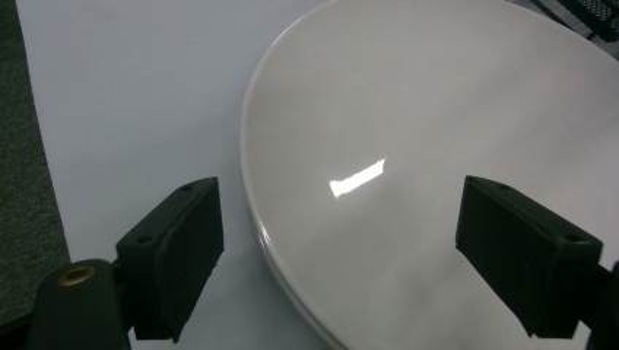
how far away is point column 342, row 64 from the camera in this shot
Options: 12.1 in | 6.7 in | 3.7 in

6.7 in

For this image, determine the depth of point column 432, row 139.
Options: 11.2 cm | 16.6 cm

16.6 cm

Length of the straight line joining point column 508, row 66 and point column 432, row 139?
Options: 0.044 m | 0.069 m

0.069 m

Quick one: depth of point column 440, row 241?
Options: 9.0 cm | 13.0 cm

13.0 cm

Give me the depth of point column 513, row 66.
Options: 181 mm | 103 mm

181 mm

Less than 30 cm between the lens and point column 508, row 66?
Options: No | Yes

Yes

